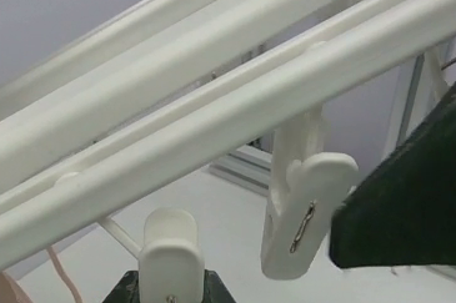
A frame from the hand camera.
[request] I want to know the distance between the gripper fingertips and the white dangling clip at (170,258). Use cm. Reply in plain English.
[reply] The white dangling clip at (170,258) lies roughly 4.1 cm from the fingertips.
